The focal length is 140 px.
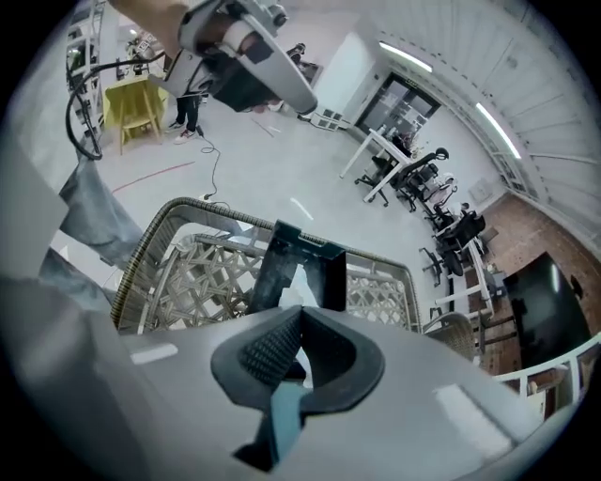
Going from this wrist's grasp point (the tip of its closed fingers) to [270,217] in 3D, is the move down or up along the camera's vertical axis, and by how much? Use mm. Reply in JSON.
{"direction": "up", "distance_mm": 204}

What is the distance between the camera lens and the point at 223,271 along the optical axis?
19.2 centimetres

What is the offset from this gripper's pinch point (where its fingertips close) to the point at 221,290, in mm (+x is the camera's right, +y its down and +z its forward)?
(-111, 25, 71)

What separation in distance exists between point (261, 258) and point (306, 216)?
1.056m

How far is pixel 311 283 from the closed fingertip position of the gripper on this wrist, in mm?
123

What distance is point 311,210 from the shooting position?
51.77 inches

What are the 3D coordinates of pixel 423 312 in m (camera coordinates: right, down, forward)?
(1.471, 0.928, 1.276)

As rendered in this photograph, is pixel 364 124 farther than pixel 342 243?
Yes

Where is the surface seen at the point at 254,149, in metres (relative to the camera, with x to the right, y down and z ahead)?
(-0.573, -1.026, 1.466)

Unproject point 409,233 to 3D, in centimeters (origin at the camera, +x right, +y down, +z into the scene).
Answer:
(180.1, -4.9, 204.7)

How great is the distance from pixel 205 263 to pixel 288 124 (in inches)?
122.63

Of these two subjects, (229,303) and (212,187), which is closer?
(229,303)

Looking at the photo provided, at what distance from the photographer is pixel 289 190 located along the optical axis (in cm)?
133.8

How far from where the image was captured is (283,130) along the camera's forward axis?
6.799 ft

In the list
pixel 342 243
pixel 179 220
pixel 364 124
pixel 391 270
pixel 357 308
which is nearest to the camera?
pixel 179 220

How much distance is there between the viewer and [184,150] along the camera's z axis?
1.052m

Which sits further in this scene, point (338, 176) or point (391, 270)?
point (338, 176)

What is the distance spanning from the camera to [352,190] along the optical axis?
1.859 meters

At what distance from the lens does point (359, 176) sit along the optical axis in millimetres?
2237

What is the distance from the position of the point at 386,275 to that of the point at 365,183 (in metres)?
2.256

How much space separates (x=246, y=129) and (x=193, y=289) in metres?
2.316

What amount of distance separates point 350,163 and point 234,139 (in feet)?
5.018

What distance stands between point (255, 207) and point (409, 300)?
1.103 m

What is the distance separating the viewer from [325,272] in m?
0.243

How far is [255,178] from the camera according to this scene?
123.6 centimetres

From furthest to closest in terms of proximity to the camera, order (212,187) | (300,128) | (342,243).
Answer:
(300,128) → (342,243) → (212,187)

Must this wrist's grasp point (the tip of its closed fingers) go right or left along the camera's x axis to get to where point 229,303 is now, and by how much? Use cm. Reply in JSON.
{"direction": "left", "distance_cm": 9.7}
